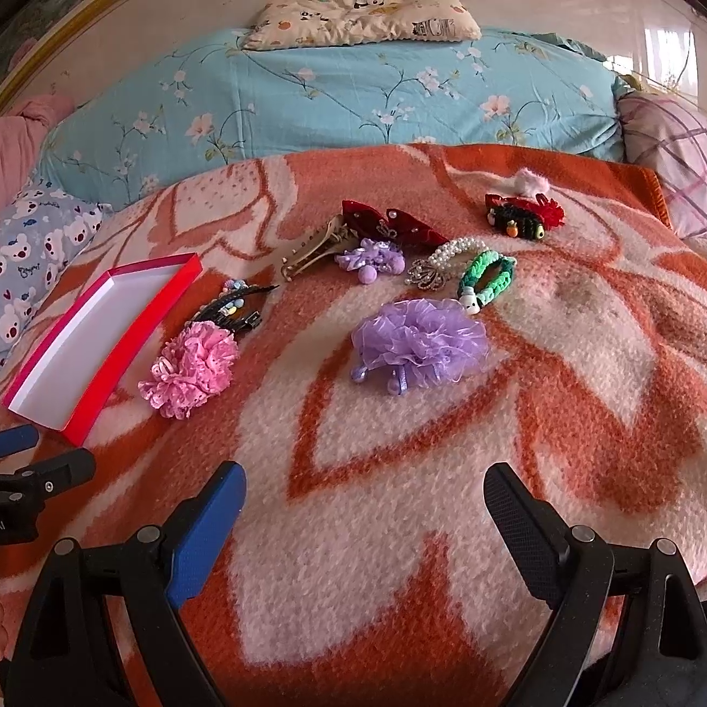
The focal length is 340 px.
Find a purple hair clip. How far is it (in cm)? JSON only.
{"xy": [429, 342], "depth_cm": 17.2}
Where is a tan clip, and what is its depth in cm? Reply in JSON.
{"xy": [339, 239], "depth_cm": 34.2}
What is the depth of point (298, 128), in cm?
49.3
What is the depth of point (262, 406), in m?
0.208
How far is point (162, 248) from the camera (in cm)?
46.4
